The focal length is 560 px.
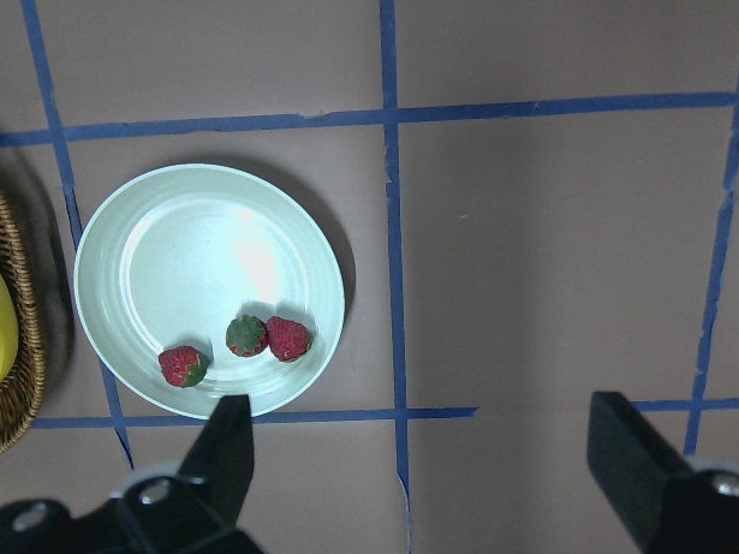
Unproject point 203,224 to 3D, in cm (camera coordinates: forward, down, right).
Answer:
(41.1, -3.9, -12.1)

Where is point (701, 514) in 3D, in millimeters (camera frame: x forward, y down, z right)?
(92, 39, 55)

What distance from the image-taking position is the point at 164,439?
1.586 ft

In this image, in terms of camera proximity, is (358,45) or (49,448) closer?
(358,45)

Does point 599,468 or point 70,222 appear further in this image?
point 70,222

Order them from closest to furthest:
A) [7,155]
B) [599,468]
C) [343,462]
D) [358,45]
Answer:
[599,468]
[358,45]
[7,155]
[343,462]

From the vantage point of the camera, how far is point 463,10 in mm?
366

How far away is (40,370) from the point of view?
1.377ft

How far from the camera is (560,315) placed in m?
0.430

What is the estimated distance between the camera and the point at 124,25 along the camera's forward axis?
1.240 feet

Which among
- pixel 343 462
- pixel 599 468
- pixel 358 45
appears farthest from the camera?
pixel 343 462

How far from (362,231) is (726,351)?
29.9cm

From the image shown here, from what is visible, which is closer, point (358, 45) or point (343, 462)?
point (358, 45)

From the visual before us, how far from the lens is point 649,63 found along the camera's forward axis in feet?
1.214

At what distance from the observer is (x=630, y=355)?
438 millimetres

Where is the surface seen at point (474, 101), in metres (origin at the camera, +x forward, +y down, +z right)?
(0.383, -0.120, 0.072)

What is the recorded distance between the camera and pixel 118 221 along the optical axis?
15.89 inches

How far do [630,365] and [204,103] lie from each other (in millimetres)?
376

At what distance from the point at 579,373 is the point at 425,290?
142 mm

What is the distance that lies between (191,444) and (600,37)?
1.455 feet

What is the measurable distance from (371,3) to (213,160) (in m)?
0.154

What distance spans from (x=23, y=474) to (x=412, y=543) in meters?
0.352

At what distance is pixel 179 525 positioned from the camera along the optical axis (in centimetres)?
9.1
